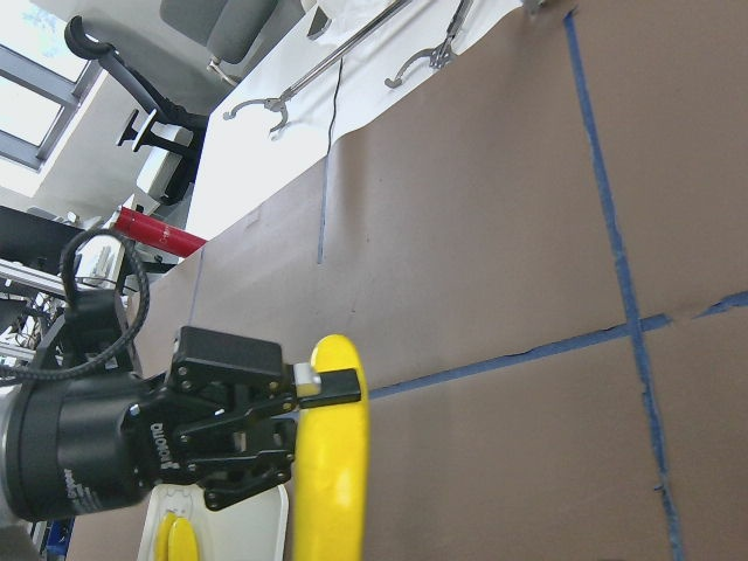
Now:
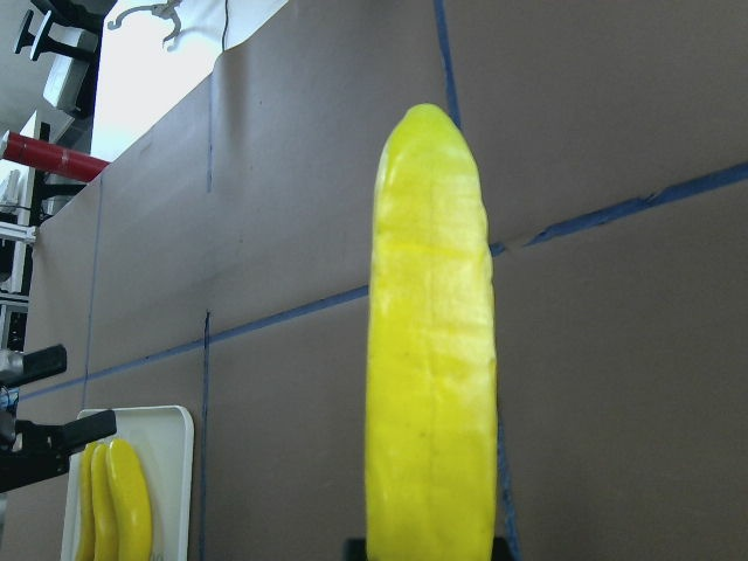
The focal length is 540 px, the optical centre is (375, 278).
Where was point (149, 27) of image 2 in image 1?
[257, 119]
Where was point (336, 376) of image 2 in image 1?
[464, 453]
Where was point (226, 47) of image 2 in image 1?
[335, 134]
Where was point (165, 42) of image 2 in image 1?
[271, 133]
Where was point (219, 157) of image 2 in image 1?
[332, 230]
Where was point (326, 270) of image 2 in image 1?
[452, 340]
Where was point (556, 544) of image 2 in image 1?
out of view
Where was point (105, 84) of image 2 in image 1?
[207, 170]
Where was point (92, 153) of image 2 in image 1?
[188, 231]
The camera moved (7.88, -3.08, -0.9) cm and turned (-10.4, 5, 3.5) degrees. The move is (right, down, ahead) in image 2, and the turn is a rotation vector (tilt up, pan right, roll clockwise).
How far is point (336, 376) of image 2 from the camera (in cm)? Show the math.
In image 1: (464, 453)
Lens distortion: small
Without the rotation = (464, 453) rotated by (10.4, -5, -3.5) degrees = (421, 344)
Disparity in x = 421 - 336 = 85 px
Pixels from centre = 421 - 375 = 46 px
Depth = (focal length × move right - pixels from centre × move ahead) / disparity = (540 × 7.88 - 46 × (-0.9)) / 85 = (4255.2 - (-41.4)) / 85 = 4296.6 / 85 = 50.5 cm
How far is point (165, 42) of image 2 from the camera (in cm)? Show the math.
In image 1: (271, 133)
Lens distortion: small
Without the rotation = (271, 133) rotated by (10.4, -5, -3.5) degrees = (199, 25)
Disparity in x = 199 - 165 = 34 px
Pixels from centre = 199 - 375 = -176 px
Depth = (focal length × move right - pixels from centre × move ahead) / disparity = (540 × 7.88 - (-176) × (-0.9)) / 34 = (4255.2 - 158.4) / 34 = 4096.8 / 34 = 120.5 cm
